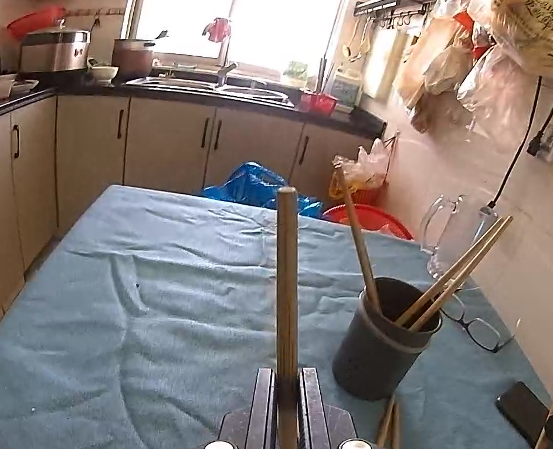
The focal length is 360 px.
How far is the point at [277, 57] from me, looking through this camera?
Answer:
190.4 cm
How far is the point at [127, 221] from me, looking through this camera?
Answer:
51.7 cm
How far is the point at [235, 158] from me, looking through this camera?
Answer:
152.2 cm
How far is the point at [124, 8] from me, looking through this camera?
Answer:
160.5 cm
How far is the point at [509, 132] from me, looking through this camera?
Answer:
68.7 cm
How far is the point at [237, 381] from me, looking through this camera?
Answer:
30.9 cm
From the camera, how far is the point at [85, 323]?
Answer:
32.1 cm
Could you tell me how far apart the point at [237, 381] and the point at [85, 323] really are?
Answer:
16.7 cm
